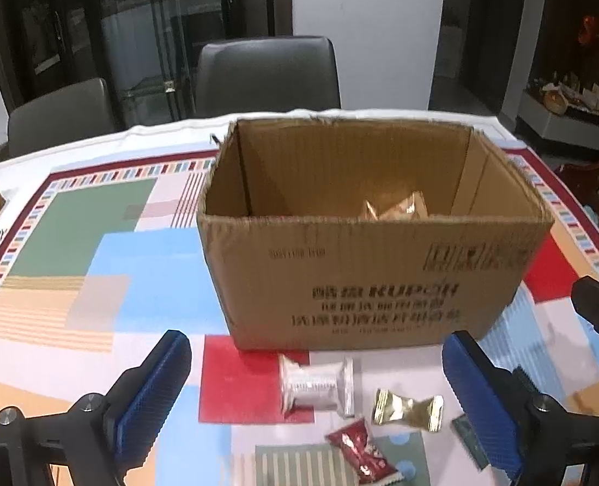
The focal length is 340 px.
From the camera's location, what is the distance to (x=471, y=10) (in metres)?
2.381

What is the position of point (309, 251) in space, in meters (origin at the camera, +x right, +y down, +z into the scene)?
(0.006, 0.005, 0.192)

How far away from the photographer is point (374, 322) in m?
0.245

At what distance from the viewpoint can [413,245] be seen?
0.612 feet

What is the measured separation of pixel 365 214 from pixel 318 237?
167 millimetres

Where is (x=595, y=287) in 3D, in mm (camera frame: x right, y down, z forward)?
(124, 19, 99)

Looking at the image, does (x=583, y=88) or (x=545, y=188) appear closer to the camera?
(x=545, y=188)

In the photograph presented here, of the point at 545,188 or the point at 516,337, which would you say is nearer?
the point at 516,337

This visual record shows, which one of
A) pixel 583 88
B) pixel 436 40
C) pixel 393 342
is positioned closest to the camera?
pixel 393 342

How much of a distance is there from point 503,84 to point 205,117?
257.1 centimetres

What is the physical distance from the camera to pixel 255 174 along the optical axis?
12.66 inches

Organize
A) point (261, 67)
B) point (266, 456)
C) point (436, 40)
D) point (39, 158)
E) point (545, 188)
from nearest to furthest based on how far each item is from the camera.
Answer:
1. point (266, 456)
2. point (545, 188)
3. point (39, 158)
4. point (261, 67)
5. point (436, 40)

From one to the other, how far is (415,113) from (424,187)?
1.266 ft

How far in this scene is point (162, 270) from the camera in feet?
1.178

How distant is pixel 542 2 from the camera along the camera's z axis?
55.13 inches

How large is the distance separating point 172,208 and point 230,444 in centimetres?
31.9

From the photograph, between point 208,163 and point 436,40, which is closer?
point 208,163

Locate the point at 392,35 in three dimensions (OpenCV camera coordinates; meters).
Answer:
(0.361, -0.828, 1.112)

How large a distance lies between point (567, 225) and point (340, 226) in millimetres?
433

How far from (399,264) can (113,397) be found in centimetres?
17.0

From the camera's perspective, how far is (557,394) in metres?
0.227

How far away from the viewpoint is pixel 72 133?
678 mm

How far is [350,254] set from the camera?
193 millimetres
